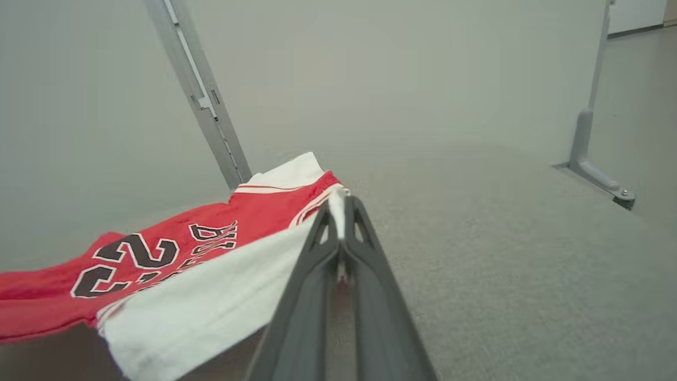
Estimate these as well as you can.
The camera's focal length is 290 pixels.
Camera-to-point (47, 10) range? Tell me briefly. That's 54.7 cm.
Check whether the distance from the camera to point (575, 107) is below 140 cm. Yes
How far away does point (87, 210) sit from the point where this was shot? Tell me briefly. 77.3 cm from the camera.
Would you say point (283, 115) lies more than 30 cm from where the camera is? Yes
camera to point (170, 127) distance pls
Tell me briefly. It's about 70.0 cm away.
